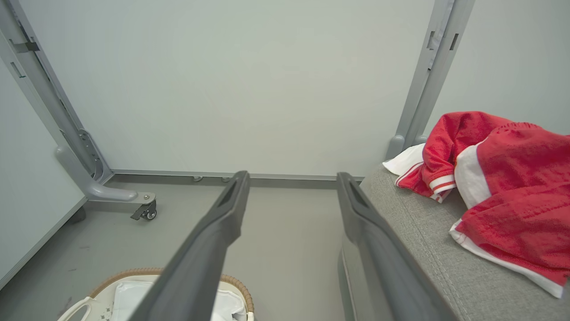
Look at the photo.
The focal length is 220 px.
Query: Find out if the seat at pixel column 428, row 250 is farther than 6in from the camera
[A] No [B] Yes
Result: [B] Yes
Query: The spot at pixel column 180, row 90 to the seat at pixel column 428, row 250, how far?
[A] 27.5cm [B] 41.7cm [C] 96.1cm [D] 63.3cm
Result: [D] 63.3cm
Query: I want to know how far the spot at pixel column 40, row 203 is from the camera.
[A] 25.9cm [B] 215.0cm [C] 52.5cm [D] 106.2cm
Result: [C] 52.5cm
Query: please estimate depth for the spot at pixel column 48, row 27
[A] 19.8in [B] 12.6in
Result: [A] 19.8in
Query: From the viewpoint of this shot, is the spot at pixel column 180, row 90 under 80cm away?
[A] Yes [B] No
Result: [A] Yes
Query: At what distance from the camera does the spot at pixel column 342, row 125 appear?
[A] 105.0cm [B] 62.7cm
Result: [B] 62.7cm
